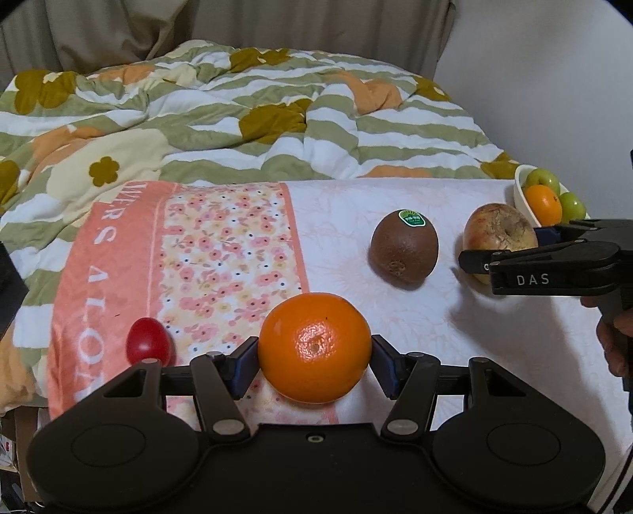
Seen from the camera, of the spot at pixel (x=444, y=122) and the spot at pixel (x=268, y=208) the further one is the spot at pixel (x=444, y=122).
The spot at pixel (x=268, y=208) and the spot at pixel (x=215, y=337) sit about 4.6 inches from each other.
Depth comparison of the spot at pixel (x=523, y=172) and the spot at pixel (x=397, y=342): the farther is the spot at pixel (x=523, y=172).
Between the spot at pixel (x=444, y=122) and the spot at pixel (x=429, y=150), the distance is 8.9 inches.
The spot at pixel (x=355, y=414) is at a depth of 6.7 inches.
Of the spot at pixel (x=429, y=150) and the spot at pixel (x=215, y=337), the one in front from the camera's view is the spot at pixel (x=215, y=337).
